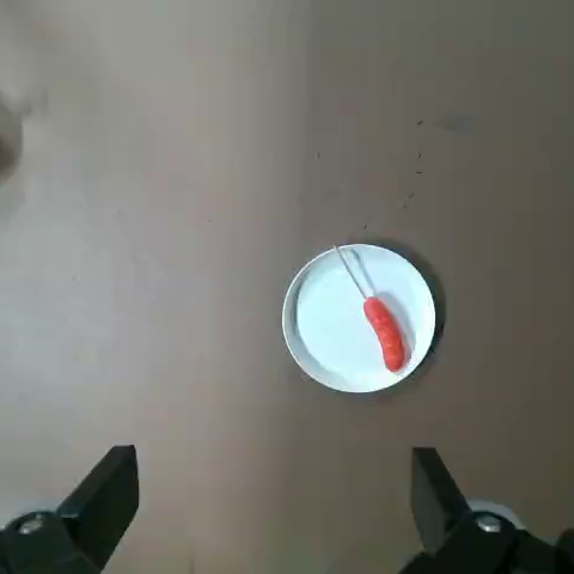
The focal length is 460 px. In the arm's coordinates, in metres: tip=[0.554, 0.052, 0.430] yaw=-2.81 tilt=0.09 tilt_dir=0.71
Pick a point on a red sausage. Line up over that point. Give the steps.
Red sausage: pixel (382, 322)
Spot straight below the gripper: (325, 283)
Error right in the image ≈ 0.068 m
Error up in the image ≈ -0.043 m
Image right, in the arm's axes = (cos(yaw), sin(yaw)) = (cos(-2.81), sin(-2.81)) = (-0.946, -0.326)
Image up, in the arm's axes = (-sin(yaw), cos(yaw)) = (0.326, -0.946)
Move = error right * image right + error up * image up = 0.068 * (-0.946, -0.326) + (-0.043) * (0.326, -0.946) = (-0.078, 0.019) m
Target = tip + move = (0.554, 0.052) + (-0.078, 0.019) = (0.476, 0.071) m
Length of the move = sqrt((-0.078)^2 + 0.019^2) = 0.080 m
Already lined up (within 0.02 m)? 0.080 >= 0.02, so no
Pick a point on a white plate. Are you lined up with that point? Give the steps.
White plate: pixel (331, 341)
Spot straight below the gripper: (325, 283)
Error right in the image ≈ 0.008 m
Error up in the image ≈ -0.074 m
Image right, in the arm's axes = (cos(yaw), sin(yaw)) = (cos(-2.81), sin(-2.81)) = (-0.946, -0.326)
Image up, in the arm's axes = (-sin(yaw), cos(yaw)) = (0.326, -0.946)
Move = error right * image right + error up * image up = 0.008 * (-0.946, -0.326) + (-0.074) * (0.326, -0.946) = (-0.032, 0.067) m
Target = tip + move = (0.554, 0.052) + (-0.032, 0.067) = (0.522, 0.119) m
Length of the move = sqrt((-0.032)^2 + 0.067^2) = 0.074 m
Lined up (within 0.02 m)? 0.074 >= 0.02, so no
